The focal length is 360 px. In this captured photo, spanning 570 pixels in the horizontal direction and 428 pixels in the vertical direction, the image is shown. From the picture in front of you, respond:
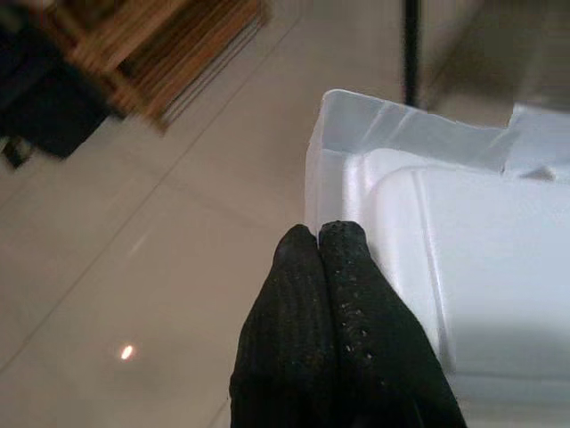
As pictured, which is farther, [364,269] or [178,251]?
[178,251]

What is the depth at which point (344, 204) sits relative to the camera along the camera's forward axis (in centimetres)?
12.1

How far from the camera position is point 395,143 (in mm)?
139

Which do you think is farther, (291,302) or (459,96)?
(459,96)

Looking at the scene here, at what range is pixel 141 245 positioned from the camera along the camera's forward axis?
3.015 feet

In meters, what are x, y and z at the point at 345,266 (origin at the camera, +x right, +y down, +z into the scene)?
(0.011, 0.011, 0.071)

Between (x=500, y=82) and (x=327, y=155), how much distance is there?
0.930m

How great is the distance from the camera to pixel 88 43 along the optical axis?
2.823 ft

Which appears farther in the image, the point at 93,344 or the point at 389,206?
the point at 93,344

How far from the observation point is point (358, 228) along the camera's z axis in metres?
0.087

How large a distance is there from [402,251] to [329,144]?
0.165 ft

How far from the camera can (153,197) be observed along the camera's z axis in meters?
0.979

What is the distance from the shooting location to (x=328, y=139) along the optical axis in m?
0.133

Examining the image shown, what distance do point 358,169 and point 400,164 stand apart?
0.056 feet

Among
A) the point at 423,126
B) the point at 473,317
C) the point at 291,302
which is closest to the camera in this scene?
the point at 291,302

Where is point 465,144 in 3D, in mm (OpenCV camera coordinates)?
(70, -27, 141)

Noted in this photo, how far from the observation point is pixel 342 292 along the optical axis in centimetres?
6.5

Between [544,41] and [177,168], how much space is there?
3.242 ft

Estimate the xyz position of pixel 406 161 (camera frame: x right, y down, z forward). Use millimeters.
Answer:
(46, -20, 140)

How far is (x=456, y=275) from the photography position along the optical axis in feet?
0.330

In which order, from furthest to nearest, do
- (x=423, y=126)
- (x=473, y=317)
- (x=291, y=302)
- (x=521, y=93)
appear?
(x=521, y=93) > (x=423, y=126) > (x=473, y=317) > (x=291, y=302)

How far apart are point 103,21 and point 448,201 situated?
1.145 m

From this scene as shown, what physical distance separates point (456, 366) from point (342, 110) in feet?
0.284
